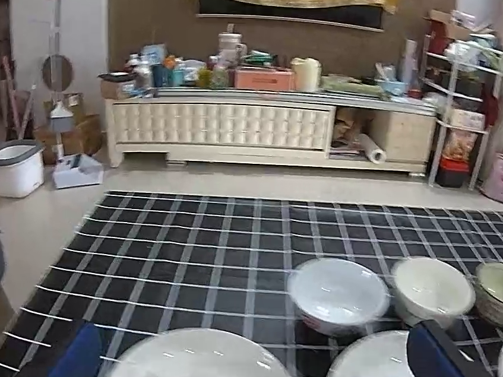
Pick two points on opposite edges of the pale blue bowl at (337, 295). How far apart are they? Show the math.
Real span ≈ 9.6 cm
Edge pixels: (321, 257), (356, 327)
Apparent span = √((356 − 321)² + (327 − 257)²) = 78 px
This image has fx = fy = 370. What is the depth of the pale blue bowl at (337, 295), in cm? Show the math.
Distance from the camera = focal length × real span ÷ apparent span = 370 × 9.6 ÷ 78 = 45.5 cm
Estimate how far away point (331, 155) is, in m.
1.84
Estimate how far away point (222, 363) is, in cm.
34.9
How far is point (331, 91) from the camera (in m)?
1.70
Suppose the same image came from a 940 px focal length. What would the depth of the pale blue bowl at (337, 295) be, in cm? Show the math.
Distance from the camera = focal length × real span ÷ apparent span = 940 × 9.6 ÷ 78 = 115.7 cm
